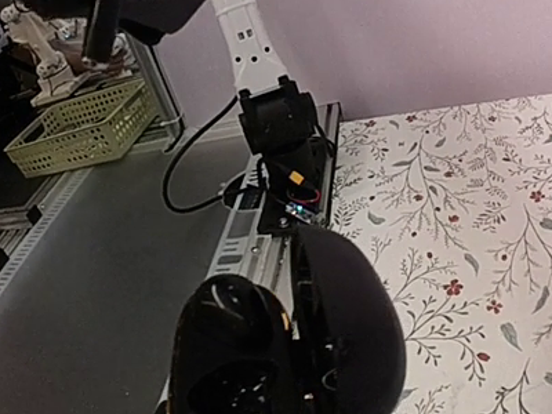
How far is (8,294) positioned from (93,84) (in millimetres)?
823

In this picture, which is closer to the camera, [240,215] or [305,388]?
[305,388]

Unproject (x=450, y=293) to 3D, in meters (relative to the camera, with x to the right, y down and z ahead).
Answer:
(0.166, 0.082, 0.422)

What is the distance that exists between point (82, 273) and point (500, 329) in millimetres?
508

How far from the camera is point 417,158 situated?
1.976ft

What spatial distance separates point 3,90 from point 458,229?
156.57 inches

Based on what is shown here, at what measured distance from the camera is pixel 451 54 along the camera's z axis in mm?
685

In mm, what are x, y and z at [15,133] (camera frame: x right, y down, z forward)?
(-2161, -599, 3470)

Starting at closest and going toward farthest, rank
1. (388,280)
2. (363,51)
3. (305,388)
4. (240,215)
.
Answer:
(305,388) → (388,280) → (240,215) → (363,51)

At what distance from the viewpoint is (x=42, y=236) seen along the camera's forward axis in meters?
0.700

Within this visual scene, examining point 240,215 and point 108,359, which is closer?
point 108,359

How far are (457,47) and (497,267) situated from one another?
0.401 m

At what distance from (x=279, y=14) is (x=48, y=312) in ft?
1.814

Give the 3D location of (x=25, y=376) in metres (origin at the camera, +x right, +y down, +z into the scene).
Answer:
(-0.284, 0.201, 0.467)

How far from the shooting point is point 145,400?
16.22 inches

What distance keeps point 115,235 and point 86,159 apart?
0.279 metres

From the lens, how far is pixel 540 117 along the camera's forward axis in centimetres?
59.3

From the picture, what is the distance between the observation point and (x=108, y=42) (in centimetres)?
8.1

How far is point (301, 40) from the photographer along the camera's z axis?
720mm

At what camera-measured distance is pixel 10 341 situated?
517mm

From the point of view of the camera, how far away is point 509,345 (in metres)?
0.359

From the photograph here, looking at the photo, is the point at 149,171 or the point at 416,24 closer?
the point at 416,24

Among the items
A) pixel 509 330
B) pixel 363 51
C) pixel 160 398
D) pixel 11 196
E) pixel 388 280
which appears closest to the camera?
pixel 509 330
